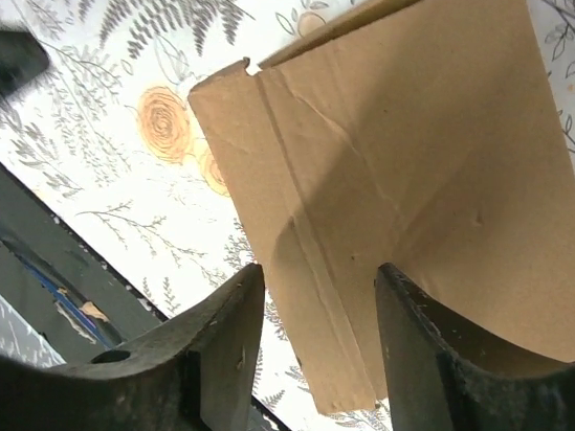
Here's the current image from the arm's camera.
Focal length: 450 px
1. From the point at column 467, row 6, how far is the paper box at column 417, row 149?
About 4.1 cm apart.
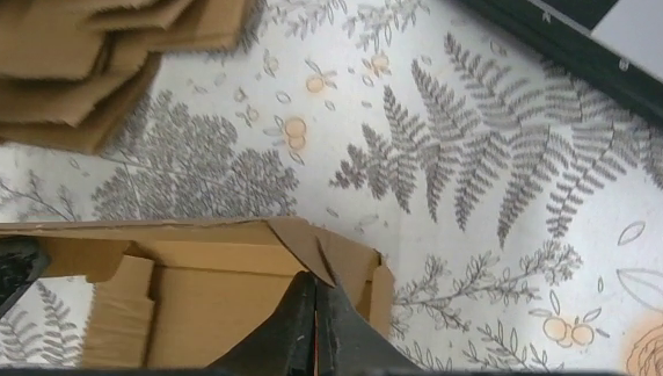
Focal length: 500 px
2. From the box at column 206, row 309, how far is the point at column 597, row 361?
About 17.0 cm apart.
